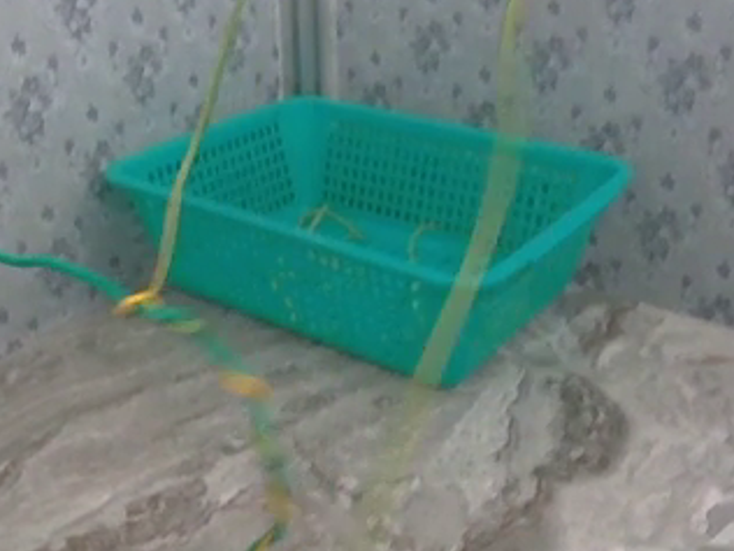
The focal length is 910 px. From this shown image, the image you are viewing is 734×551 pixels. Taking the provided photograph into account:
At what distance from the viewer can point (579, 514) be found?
1.700 ft

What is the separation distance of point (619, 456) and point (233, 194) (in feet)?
1.390

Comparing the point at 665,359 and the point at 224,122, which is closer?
the point at 665,359

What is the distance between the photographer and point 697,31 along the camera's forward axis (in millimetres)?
708

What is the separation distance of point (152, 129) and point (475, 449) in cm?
40.0

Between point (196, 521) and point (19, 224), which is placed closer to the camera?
point (196, 521)

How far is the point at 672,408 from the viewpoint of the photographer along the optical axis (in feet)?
2.006

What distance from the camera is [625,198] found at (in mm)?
790

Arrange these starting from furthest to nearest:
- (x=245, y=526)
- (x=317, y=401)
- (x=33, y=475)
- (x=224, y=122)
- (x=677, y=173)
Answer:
(x=224, y=122) > (x=677, y=173) > (x=317, y=401) > (x=33, y=475) > (x=245, y=526)

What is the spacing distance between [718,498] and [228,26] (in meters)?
0.566

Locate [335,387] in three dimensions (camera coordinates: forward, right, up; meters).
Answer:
(0.634, -0.022, -0.078)

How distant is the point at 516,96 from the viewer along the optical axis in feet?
2.668

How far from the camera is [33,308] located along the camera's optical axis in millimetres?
717

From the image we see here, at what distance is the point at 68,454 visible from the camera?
1.856 feet

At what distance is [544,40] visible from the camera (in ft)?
2.559

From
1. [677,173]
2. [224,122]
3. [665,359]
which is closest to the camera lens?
[665,359]

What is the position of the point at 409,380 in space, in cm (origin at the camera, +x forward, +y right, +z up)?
(64.0, 3.0, -7.3)

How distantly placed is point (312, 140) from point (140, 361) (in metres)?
0.313

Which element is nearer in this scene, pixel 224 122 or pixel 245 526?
pixel 245 526

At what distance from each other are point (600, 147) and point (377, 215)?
8.32 inches

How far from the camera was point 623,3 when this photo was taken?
2.398 feet

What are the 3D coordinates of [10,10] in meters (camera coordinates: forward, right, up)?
(0.637, -0.250, 0.186)

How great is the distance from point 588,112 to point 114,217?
1.344 feet
